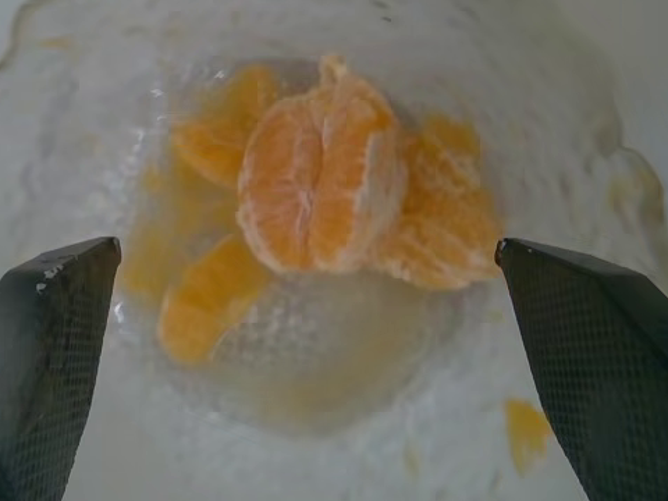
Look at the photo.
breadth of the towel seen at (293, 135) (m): not in frame
the orange segments seen at (329, 188) measured width (m): 0.047
